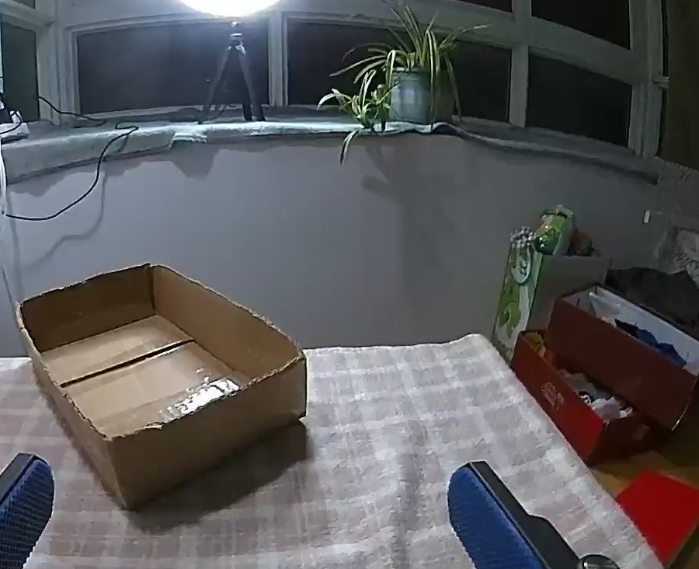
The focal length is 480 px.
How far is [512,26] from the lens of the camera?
4.997 ft

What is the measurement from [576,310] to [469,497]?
76.3cm

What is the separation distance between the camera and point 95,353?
0.419m

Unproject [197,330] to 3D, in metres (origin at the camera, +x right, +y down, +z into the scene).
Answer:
(-0.150, 0.045, 0.456)

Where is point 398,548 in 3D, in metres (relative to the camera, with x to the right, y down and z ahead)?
(0.036, 0.157, 0.259)

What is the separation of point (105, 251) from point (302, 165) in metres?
0.379

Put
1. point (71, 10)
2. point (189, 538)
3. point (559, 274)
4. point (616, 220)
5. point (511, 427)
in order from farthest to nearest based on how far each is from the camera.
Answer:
1. point (71, 10)
2. point (616, 220)
3. point (559, 274)
4. point (511, 427)
5. point (189, 538)

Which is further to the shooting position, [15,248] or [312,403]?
[15,248]

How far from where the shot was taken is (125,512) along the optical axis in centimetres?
25.8

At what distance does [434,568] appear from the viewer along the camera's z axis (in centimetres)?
24.6

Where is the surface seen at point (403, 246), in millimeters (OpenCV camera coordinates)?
(103, -71, 902)

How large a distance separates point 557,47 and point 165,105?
1.466 m

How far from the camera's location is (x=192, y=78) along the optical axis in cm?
139.2

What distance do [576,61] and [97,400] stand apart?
1.973 meters

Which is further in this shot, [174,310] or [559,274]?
[559,274]

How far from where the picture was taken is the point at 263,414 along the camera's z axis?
32.4 centimetres

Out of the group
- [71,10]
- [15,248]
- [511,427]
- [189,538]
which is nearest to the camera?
[189,538]

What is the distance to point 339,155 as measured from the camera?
81.1 centimetres

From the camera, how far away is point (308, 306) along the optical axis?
89.4 centimetres

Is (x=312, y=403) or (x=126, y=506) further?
(x=312, y=403)

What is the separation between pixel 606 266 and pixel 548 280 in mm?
165

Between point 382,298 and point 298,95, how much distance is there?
87.3 cm

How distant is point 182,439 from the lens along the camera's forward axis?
0.892ft
